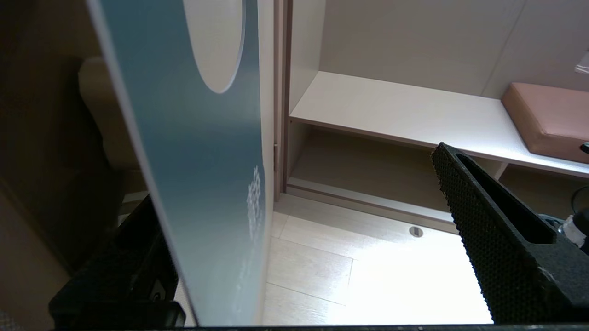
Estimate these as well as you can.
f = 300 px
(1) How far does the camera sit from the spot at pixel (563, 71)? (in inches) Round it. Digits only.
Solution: 42
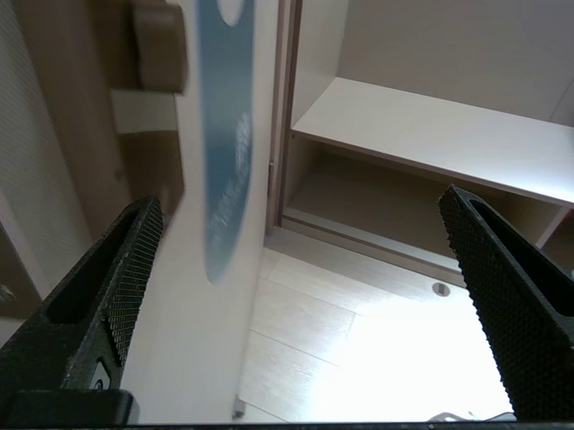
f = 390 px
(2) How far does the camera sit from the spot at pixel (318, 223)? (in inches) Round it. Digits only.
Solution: 55
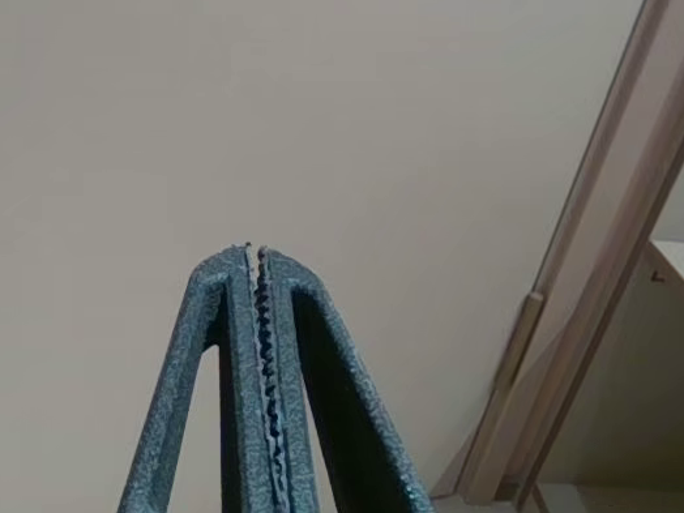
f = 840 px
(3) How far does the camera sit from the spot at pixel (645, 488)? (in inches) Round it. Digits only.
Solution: 43
